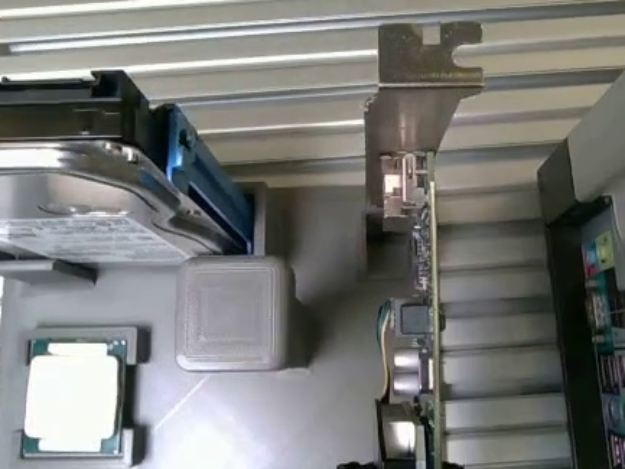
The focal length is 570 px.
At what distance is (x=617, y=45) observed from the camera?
29.8 centimetres

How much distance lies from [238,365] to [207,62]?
0.750 feet

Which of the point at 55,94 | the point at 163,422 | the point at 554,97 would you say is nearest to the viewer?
the point at 55,94

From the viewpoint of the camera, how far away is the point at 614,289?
0.23 m

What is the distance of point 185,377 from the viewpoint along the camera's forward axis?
277mm

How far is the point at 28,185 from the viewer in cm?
16.3

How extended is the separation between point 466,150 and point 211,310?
7.76 inches

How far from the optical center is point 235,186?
23.1 centimetres

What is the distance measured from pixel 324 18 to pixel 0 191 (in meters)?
0.21

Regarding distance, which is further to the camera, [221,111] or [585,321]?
[221,111]

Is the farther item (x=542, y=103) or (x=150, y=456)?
(x=542, y=103)

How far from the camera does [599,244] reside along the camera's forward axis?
23.9cm

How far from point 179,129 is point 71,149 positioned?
3.1 centimetres

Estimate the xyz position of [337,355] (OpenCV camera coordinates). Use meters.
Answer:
(0.012, 0.059, 0.273)

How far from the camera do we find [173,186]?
0.17 m

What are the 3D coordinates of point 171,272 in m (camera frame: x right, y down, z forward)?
(-0.070, 0.019, 0.288)

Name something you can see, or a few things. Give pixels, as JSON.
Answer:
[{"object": "gpu", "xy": [416, 279]}]

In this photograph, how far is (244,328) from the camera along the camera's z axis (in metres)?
0.14
